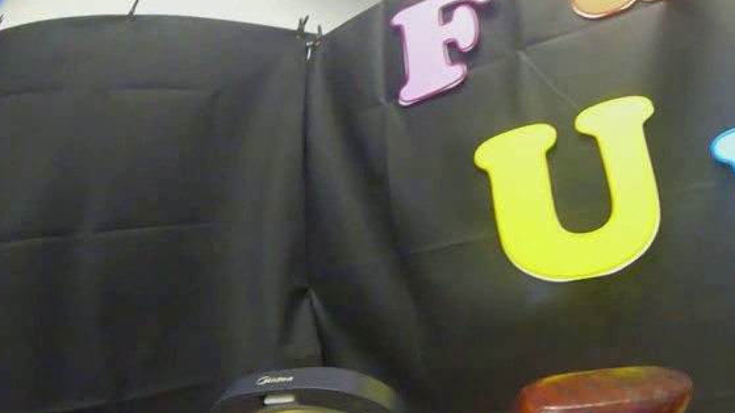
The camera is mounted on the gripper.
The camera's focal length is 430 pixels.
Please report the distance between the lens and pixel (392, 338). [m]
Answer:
around 0.850 m
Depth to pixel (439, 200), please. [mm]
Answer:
around 811 mm
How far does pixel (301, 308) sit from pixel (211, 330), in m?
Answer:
around 0.242 m
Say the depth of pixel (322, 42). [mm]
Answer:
around 1218 mm
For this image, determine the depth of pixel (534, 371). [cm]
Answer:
around 62.2 cm
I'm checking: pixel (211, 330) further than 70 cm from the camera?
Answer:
yes
